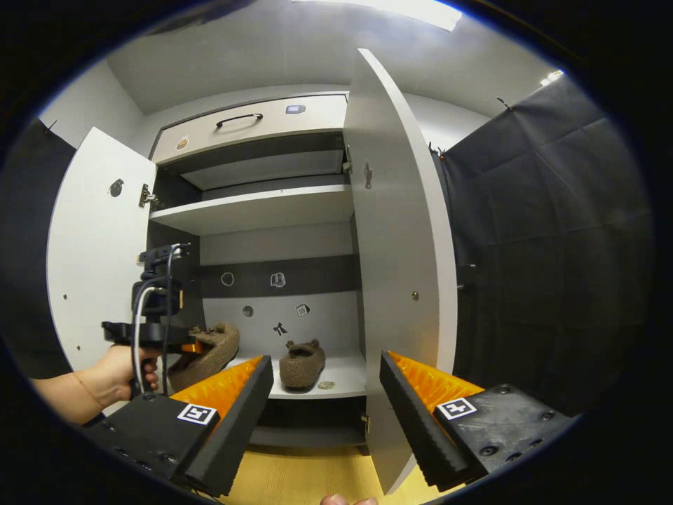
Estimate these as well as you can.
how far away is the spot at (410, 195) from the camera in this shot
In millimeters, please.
149 millimeters.

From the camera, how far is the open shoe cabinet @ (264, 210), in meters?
0.488 meters.

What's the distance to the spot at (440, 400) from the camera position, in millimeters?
72 millimeters.

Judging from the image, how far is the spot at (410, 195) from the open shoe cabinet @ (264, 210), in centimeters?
40.7 centimeters.

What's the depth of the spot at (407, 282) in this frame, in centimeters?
16.8 centimeters.

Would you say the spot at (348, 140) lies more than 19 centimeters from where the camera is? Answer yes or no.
Yes.

